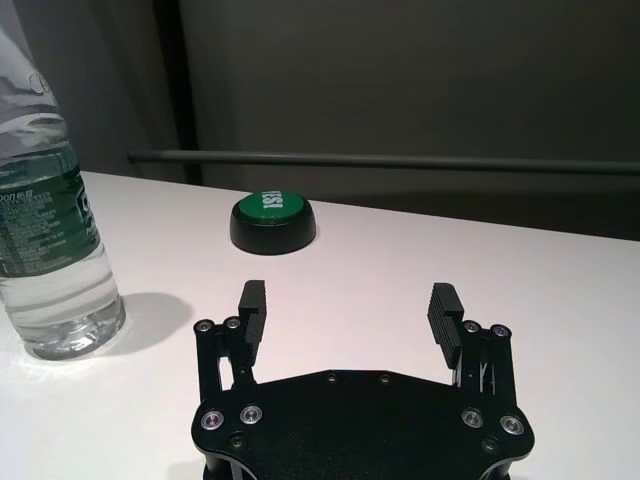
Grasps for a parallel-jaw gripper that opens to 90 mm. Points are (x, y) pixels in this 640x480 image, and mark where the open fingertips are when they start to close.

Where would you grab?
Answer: [[225, 233], [320, 226]]

